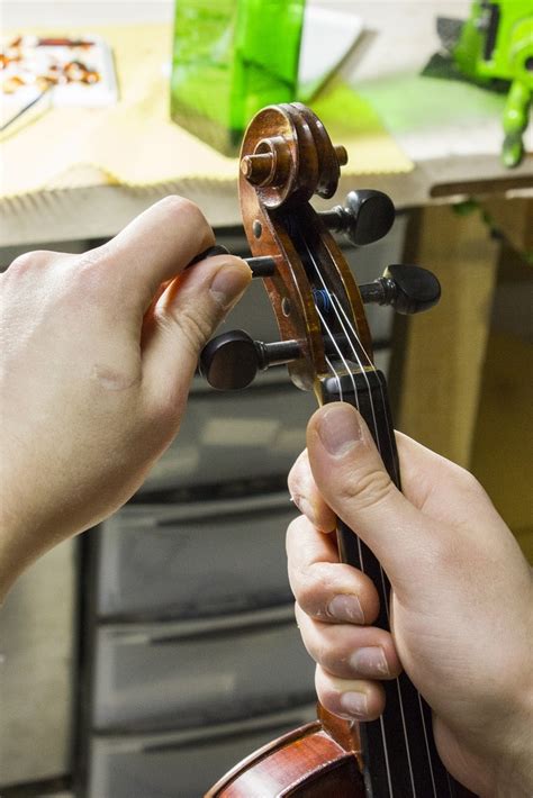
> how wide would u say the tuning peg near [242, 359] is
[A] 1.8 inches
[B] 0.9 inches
[B] 0.9 inches
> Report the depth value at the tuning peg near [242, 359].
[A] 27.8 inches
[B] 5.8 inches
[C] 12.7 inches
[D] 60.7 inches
[A] 27.8 inches
